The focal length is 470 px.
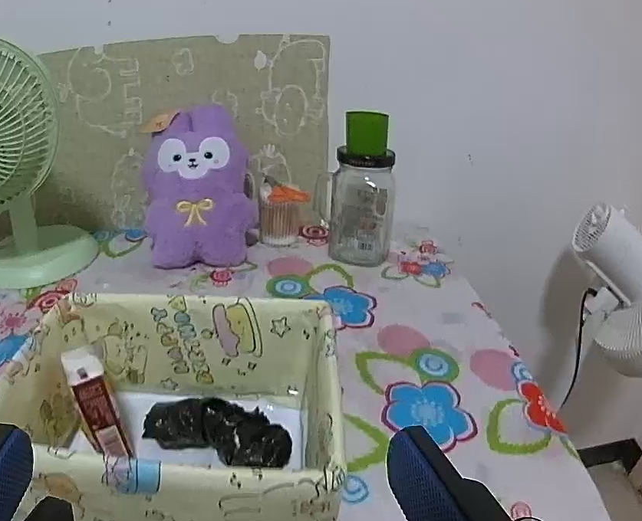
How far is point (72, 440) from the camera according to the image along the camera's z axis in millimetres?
294

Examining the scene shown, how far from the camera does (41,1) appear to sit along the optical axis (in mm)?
514

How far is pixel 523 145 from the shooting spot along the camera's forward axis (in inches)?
28.31

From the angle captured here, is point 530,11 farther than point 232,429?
Yes

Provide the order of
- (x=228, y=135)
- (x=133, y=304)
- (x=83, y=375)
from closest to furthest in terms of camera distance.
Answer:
(x=83, y=375) → (x=133, y=304) → (x=228, y=135)

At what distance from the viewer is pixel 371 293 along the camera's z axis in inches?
21.27

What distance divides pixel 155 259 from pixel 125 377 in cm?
25.3

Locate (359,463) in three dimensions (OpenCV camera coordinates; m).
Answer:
(0.033, 0.143, 0.317)

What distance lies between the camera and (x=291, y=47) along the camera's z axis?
61.3 cm

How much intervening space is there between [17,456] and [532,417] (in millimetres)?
393

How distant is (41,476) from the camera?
0.179 m

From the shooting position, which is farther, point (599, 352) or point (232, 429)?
point (599, 352)

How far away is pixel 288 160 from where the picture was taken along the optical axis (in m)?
0.681

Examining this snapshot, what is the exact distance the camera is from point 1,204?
45.0cm

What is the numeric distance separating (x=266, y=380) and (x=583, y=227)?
607 mm

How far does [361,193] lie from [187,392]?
325 mm

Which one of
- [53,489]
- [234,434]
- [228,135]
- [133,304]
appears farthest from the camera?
[228,135]

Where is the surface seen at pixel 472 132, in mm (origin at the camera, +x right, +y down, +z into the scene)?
(244, -200, 699)

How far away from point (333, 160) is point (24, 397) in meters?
0.547

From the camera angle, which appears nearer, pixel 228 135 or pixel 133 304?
pixel 133 304

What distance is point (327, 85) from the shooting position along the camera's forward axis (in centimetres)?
64.3

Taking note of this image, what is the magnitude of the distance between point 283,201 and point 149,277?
0.190 m

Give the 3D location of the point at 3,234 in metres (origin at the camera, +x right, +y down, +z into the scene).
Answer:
(-0.511, -0.053, 0.644)
